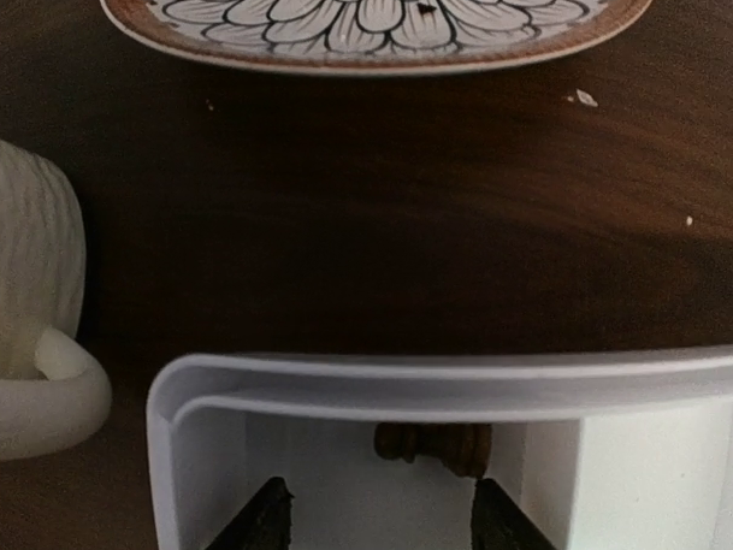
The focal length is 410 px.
[request] Work out how far the spot at x=207, y=346 is from the camera's viewpoint. (in mm) Just the number.
[reply] 109
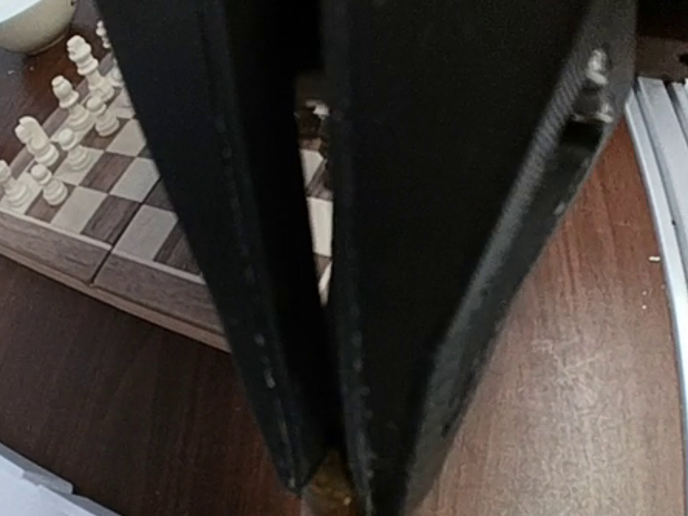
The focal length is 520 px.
[request] Work out how far the spot at x=141, y=394 is from the camera's viewpoint. (in mm) Just the number.
[reply] 245
